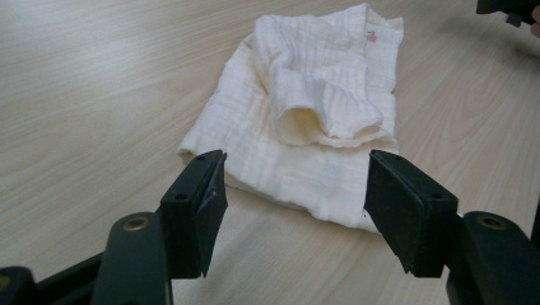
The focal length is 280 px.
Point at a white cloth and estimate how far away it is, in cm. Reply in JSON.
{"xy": [297, 117], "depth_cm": 18.4}
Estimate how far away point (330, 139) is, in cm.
19.2
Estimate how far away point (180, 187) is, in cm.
7.5
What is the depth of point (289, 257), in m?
0.150
